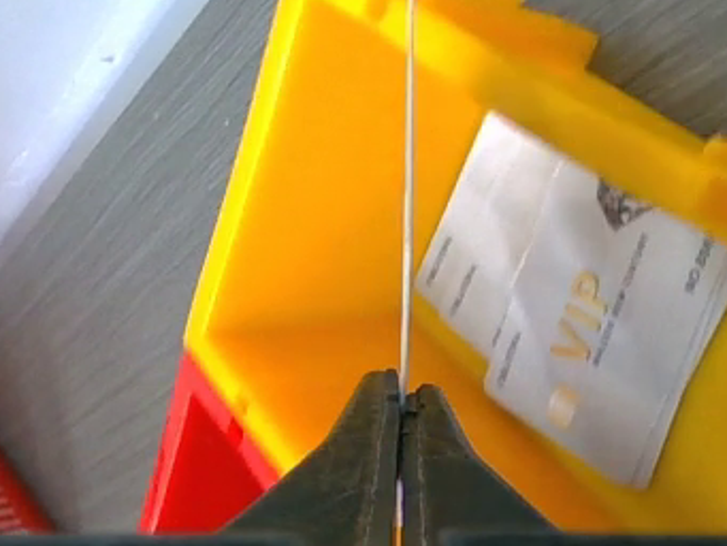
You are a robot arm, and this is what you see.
The spot at (x=423, y=365) is at a depth of 10 inches.
Seen from the camera, the spot at (x=291, y=348) lies at a depth of 9 inches.
The segment joining the spot at (x=568, y=291) and the spot at (x=291, y=348) has a length of 3 inches.
